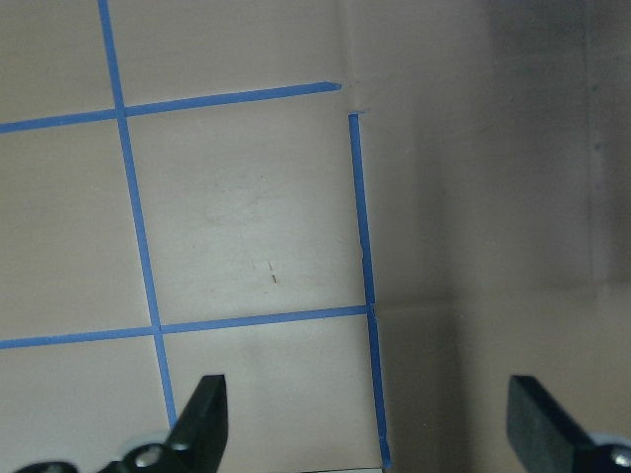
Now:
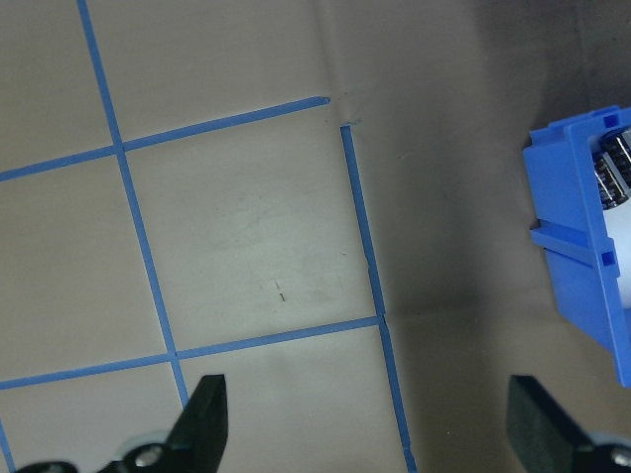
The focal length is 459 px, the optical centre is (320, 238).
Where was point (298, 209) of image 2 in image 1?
[298, 192]
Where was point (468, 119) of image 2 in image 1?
[474, 120]
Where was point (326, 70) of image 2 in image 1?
[340, 57]
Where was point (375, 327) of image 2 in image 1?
[363, 316]
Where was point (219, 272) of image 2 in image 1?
[213, 248]
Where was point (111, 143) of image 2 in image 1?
[113, 106]
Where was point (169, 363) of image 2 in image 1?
[152, 337]
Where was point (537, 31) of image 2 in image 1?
[547, 41]
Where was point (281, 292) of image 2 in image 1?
[273, 273]
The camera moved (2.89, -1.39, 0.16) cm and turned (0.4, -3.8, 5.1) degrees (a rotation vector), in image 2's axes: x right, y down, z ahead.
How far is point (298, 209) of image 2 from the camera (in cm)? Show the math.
In image 1: (298, 192)
Lens distortion: small
Corrected for the turn = (298, 192) rotated by (-0.4, 3.8, -5.1) degrees = (325, 196)
Disparity in x = 325 - 298 = 27 px
Pixels from centre = 325 - 320 = 5 px
Depth = (focal length * move right - pixels from centre * move ahead) / disparity = (459 * 2.89 - 5 * 0.16) / 27 = (1326.51 - 0.8) / 27 = 1325.71 / 27 = 49.1 cm
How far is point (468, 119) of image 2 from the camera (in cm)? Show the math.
In image 1: (474, 120)
Lens distortion: small
Corrected for the turn = (474, 120) rotated by (-0.4, 3.8, -5.1) degrees = (497, 106)
Disparity in x = 497 - 468 = 29 px
Pixels from centre = 497 - 320 = 177 px
Depth = (focal length * move right - pixels from centre * move ahead) / disparity = (459 * 2.89 - 177 * 0.16) / 29 = (1326.51 - 28.32) / 29 = 1298.19 / 29 = 44.8 cm
